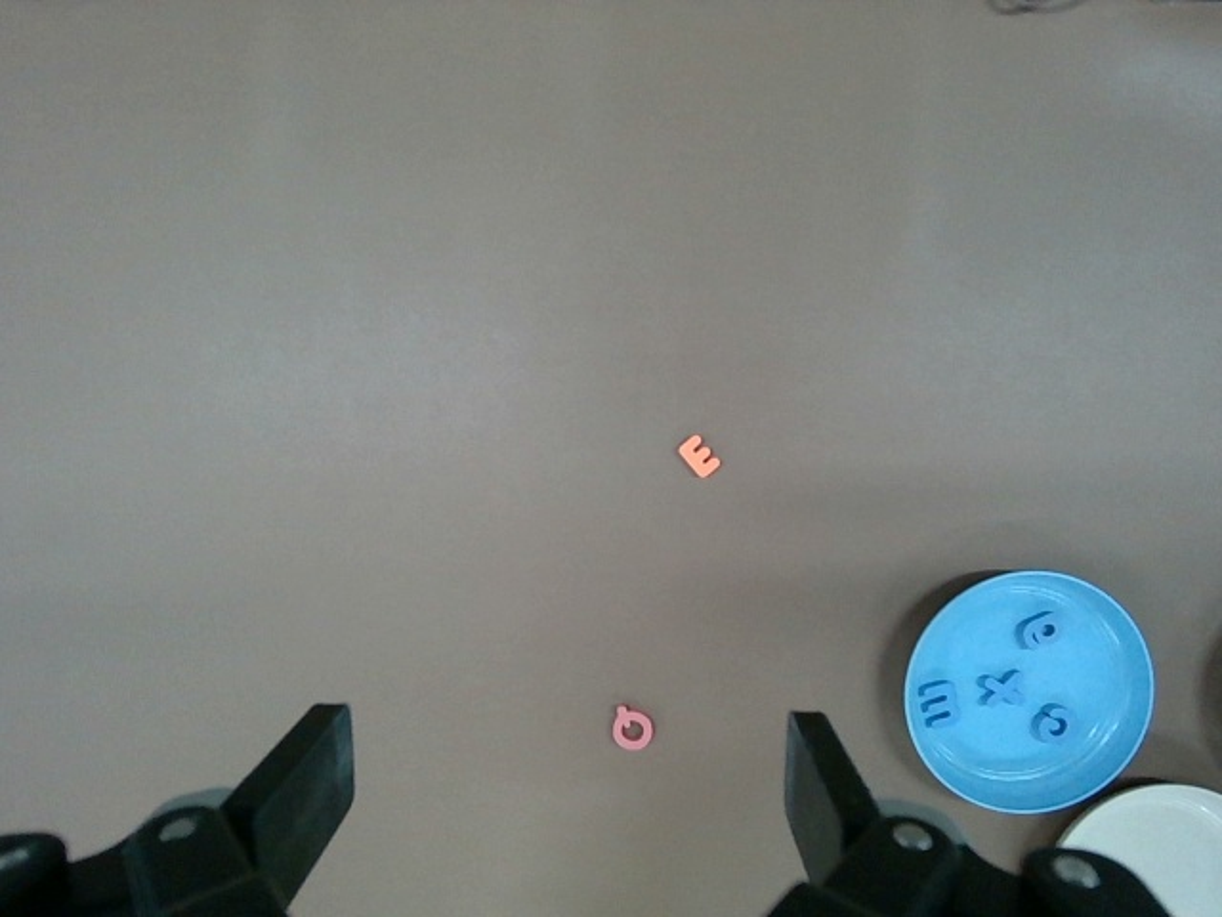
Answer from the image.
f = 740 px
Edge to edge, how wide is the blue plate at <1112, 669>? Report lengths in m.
About 0.197 meters
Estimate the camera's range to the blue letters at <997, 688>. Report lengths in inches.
About 23.8 inches
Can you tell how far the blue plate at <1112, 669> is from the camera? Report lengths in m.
About 0.597 meters
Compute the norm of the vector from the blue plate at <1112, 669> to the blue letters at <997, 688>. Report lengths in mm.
About 92 millimeters
